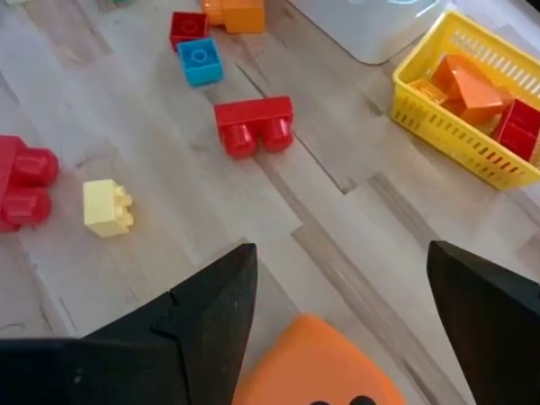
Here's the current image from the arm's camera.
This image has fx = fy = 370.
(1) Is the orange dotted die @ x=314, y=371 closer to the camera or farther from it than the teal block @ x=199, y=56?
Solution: Closer.
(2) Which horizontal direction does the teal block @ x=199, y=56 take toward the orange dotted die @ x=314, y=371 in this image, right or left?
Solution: Right.
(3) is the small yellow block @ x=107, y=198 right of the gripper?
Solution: No.
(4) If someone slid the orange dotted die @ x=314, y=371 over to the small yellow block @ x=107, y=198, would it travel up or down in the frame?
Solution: Up.
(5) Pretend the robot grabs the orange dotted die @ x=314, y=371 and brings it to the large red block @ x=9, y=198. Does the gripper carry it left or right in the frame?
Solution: Left.
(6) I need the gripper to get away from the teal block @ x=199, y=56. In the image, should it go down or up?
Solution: Down.
